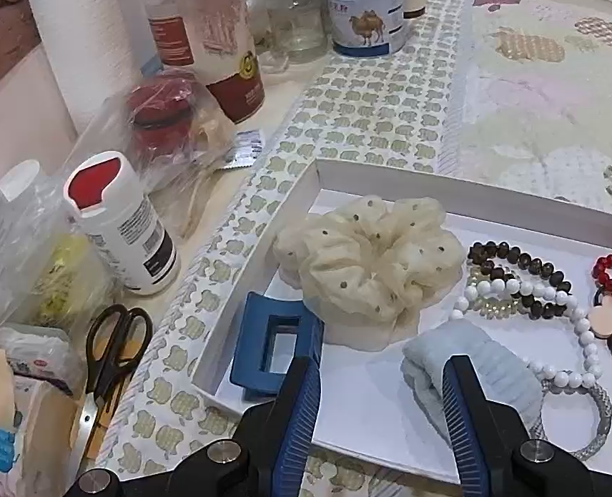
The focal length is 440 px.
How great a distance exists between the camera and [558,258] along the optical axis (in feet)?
0.962

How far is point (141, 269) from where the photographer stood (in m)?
0.316

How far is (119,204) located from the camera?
0.275 meters

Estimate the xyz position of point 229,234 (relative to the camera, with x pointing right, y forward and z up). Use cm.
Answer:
(-6.3, 36.2, 1.1)

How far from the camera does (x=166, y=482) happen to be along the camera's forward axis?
7.8cm

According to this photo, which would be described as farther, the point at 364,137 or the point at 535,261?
the point at 364,137

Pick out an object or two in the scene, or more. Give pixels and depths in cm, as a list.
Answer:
- white bottle (126,223): 28.6 cm

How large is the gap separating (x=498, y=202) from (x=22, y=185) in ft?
1.285

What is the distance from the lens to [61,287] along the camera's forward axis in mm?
303

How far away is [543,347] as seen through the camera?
0.824 ft

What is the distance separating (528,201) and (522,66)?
28.9 cm

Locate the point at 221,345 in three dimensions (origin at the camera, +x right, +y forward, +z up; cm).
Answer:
(-5.5, 27.4, -6.1)

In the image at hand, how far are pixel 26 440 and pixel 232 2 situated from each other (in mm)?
411

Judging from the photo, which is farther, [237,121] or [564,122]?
[237,121]

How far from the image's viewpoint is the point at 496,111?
422 mm

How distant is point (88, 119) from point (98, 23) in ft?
0.318

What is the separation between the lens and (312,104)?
1.562 feet

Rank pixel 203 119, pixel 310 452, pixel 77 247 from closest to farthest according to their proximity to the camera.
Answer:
pixel 310 452 < pixel 77 247 < pixel 203 119
